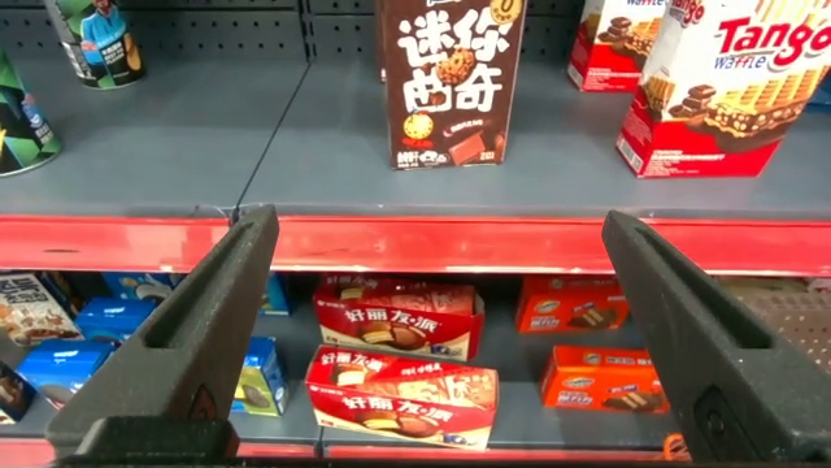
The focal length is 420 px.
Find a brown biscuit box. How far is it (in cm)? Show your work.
Pixel: (451, 38)
Edge pixels: (387, 84), (514, 84)
Size in pixels = 514 - 387 = 127 px
Actual size ≈ 8.9 cm
Distance = focal length × actual size / size in pixels = 420 × 8.9 / 127 = 29.4 cm
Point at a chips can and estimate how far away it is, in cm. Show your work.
Pixel: (87, 20)
Edge pixels: (67, 52), (127, 24)
Size in pixels = √((127 - 67)² + (52 - 24)²) = 66 px
Actual size ≈ 6.2 cm
Distance = focal length × actual size / size in pixels = 420 × 6.2 / 66 = 39.5 cm
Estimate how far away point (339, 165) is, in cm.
33.7
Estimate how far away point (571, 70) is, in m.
0.452
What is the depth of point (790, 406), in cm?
6.5
